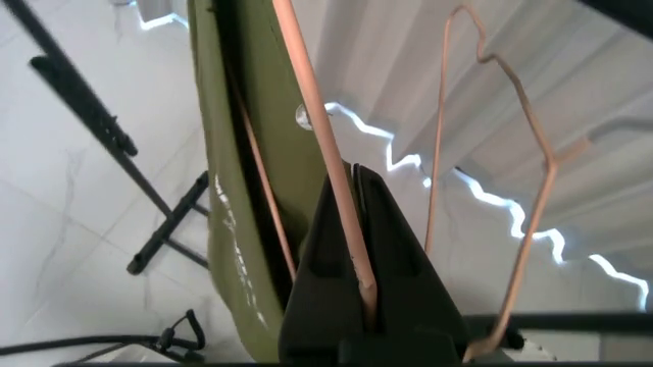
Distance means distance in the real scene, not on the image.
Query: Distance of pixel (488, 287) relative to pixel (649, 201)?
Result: 55.1 cm
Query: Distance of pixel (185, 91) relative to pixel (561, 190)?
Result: 143.0 cm
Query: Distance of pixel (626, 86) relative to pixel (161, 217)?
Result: 134.8 cm
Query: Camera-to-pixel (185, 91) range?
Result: 130.0 cm
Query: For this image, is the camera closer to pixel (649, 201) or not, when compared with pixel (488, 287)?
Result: yes
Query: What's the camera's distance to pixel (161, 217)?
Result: 110.1 cm
